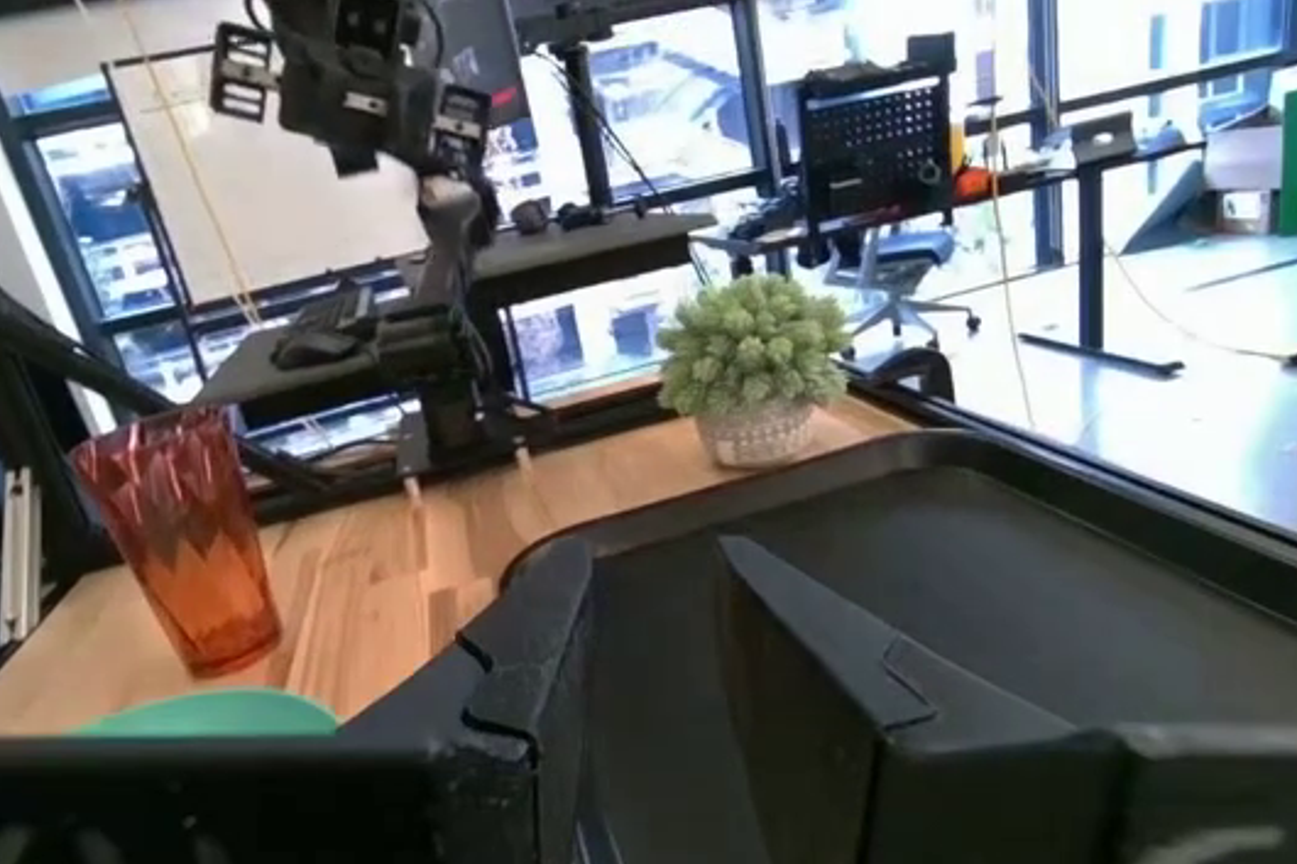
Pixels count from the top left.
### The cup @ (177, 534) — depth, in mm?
Roughly 481 mm.

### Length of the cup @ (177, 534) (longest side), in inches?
Roughly 6.8 in.

